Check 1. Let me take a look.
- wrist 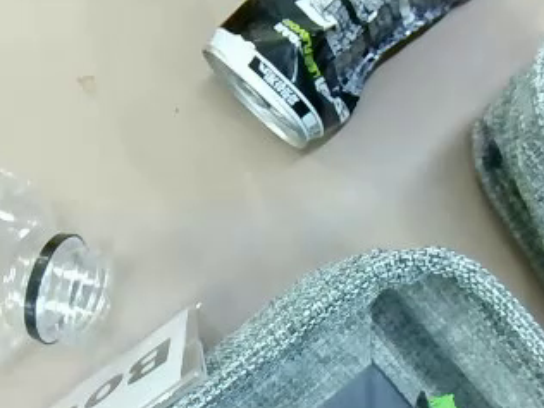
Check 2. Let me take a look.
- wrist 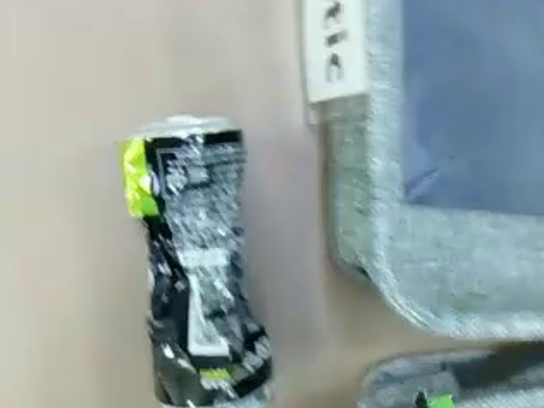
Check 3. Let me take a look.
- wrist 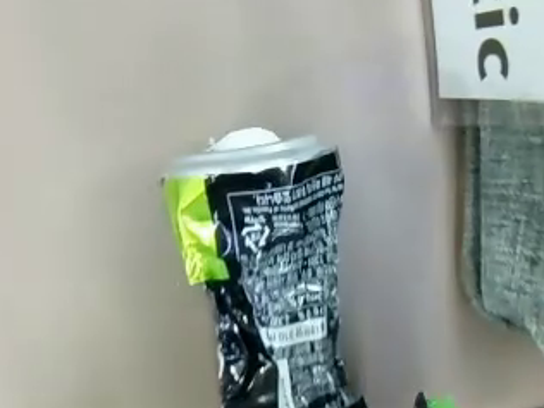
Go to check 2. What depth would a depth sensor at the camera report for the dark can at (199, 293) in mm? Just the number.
260

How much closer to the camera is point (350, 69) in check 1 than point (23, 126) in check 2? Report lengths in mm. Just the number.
67

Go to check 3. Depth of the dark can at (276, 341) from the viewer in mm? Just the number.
185

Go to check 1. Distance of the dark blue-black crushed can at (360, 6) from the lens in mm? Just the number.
223

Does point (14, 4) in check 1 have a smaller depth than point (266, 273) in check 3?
no

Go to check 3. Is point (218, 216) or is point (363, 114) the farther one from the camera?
point (363, 114)

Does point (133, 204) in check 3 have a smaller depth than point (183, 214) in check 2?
yes

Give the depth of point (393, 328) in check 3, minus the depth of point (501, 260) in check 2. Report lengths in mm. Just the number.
-53

